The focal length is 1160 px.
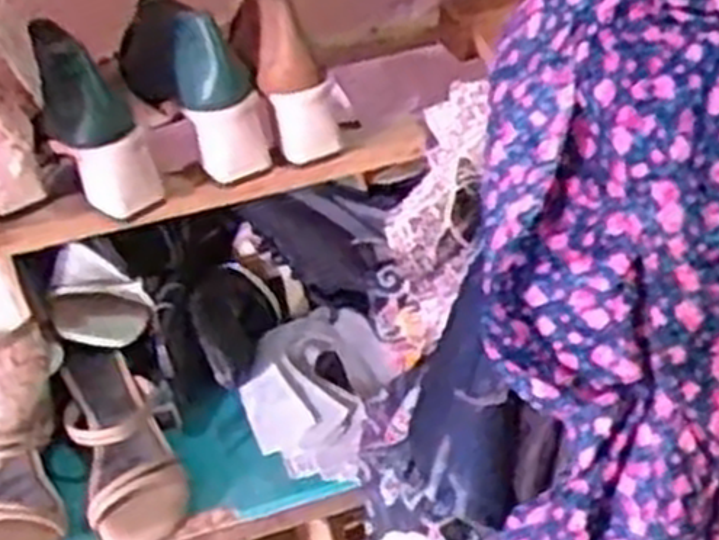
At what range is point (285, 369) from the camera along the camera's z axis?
1.042 metres

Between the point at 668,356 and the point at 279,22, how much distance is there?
1.387ft

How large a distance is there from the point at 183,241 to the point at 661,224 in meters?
0.659

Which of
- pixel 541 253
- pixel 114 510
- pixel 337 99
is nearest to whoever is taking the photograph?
pixel 541 253

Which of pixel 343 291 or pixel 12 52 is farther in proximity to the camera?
pixel 343 291

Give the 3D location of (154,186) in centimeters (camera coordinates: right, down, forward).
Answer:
(-16.0, -6.5, 92.1)

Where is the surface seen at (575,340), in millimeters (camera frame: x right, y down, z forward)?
(134, 43, 711)

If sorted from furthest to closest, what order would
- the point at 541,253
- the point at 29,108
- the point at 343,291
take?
the point at 343,291, the point at 29,108, the point at 541,253

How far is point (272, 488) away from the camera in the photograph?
3.336 ft

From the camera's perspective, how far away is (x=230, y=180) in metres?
0.966

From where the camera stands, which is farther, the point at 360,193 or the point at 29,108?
the point at 360,193

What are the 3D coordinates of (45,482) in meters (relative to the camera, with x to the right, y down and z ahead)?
(-0.282, 0.191, 1.036)

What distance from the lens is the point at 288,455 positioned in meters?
0.996

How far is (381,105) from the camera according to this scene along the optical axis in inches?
54.86

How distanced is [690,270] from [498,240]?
0.423 feet

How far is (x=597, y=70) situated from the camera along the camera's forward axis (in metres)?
0.715

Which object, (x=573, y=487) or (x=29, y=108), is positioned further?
(x=29, y=108)

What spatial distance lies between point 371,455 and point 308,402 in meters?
0.079

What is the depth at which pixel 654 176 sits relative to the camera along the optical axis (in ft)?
2.172

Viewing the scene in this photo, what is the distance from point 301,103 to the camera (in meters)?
0.937

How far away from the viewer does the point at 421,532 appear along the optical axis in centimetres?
101.3

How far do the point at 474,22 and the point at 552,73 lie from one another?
34.2 centimetres

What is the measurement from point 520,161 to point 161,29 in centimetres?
43.7
